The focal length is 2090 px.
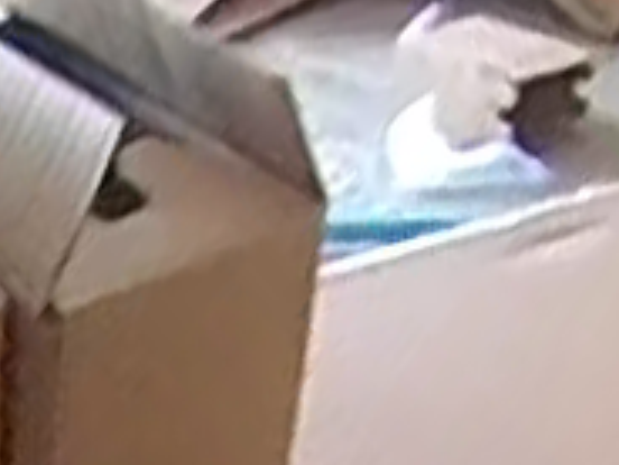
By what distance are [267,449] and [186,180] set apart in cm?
10.7

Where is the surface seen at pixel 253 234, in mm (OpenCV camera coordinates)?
(-20, 1, 745)

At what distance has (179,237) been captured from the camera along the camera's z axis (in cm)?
74.1

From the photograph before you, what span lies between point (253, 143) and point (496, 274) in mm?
423

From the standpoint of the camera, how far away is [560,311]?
3.710 feet

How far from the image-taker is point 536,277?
1.14 metres

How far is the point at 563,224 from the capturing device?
112.3cm

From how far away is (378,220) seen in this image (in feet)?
9.32

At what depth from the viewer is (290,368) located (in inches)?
30.23

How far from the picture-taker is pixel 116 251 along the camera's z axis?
2.437ft

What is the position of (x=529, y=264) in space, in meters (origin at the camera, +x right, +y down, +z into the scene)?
(0.118, 0.017, 1.134)

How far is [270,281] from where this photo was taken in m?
0.75

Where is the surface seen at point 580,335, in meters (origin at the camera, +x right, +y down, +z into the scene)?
(0.144, 0.055, 1.127)

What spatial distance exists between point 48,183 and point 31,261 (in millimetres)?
27

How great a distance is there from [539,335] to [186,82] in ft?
1.38

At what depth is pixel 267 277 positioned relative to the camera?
2.466ft
